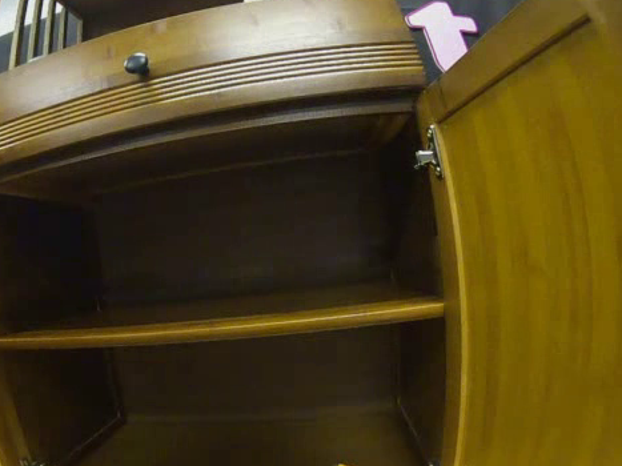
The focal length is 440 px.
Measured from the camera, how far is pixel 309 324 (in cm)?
40.2

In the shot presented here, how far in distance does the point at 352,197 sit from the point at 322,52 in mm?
427

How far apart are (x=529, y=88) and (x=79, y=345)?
1.654 feet

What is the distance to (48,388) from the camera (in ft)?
1.819

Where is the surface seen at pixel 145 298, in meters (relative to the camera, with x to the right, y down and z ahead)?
(-0.331, 0.149, 0.803)

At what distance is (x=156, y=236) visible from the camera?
813 millimetres

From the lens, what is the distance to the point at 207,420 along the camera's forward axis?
2.615ft

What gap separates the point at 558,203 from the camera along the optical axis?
8.91 inches

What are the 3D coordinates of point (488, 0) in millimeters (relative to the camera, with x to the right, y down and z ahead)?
(540, -736, 951)

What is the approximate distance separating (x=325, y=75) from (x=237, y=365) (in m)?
0.651

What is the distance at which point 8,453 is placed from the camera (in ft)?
1.322

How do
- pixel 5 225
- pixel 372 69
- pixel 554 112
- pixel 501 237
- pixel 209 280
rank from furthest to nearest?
1. pixel 209 280
2. pixel 5 225
3. pixel 372 69
4. pixel 501 237
5. pixel 554 112

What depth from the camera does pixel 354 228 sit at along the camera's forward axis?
0.811 metres

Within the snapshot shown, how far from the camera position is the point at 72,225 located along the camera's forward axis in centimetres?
71.8

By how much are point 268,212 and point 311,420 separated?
479 millimetres

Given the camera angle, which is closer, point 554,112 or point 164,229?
point 554,112

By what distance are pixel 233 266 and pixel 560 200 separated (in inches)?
26.22

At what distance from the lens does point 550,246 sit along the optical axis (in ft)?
0.787

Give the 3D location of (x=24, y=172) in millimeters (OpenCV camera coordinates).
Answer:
(-337, -94, 426)

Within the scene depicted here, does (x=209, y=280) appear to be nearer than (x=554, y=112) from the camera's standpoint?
No

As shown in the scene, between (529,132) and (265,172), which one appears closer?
(529,132)

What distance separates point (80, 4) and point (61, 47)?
0.482ft

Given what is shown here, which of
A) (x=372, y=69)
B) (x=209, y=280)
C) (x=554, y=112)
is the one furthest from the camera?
(x=209, y=280)
